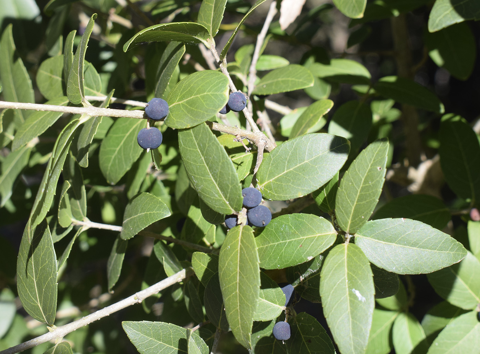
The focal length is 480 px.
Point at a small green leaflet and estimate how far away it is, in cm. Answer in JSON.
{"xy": [239, 280], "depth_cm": 15.9}
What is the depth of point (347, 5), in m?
0.227
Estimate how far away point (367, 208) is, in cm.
16.9
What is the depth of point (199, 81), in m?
0.172
